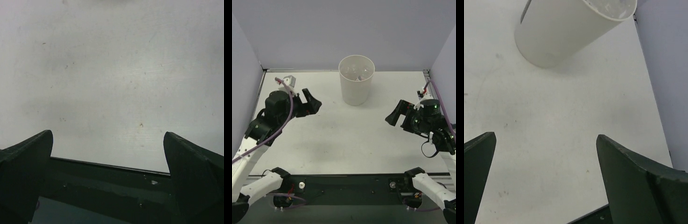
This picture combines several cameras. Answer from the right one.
[request] Which direction and how far sideways to align the fingertips with the bin at pixel [562, 32] in centimeters?
[reply] right 2.2
[request] how far do the fingers have to go forward to get to the bin at pixel [562, 32]
Give it in centimeters. Number only.
[reply] 27.3
